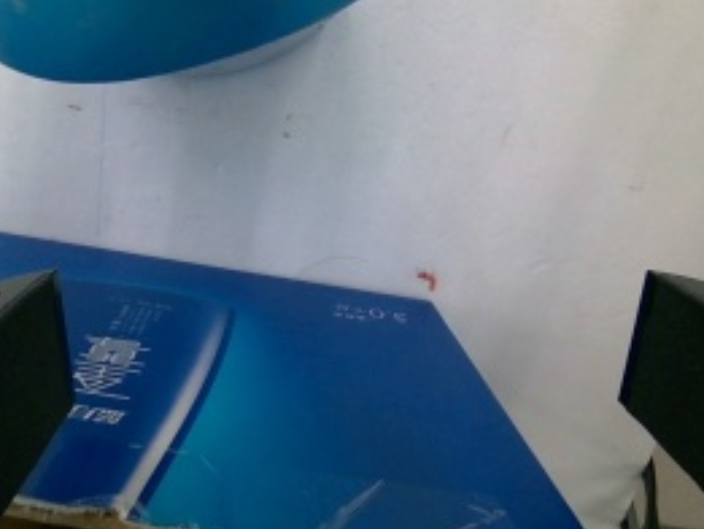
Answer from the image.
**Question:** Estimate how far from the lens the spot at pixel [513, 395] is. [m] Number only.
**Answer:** 0.303

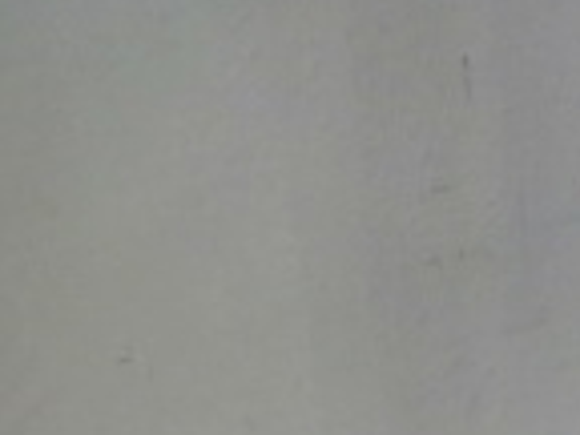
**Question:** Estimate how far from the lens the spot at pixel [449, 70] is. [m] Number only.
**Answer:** 0.296

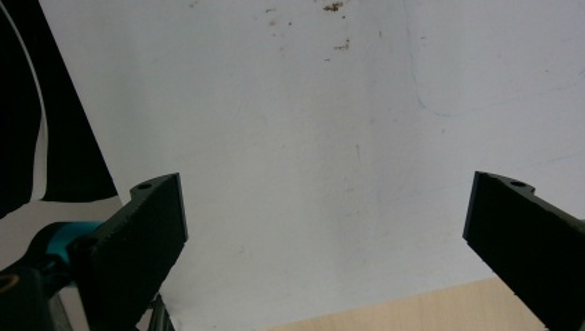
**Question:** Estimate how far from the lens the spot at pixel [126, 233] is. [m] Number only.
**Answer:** 0.070

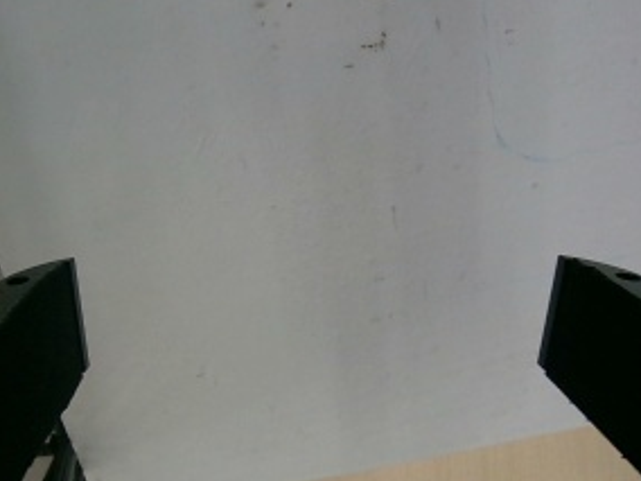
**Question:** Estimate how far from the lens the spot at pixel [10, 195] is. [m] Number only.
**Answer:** 0.259

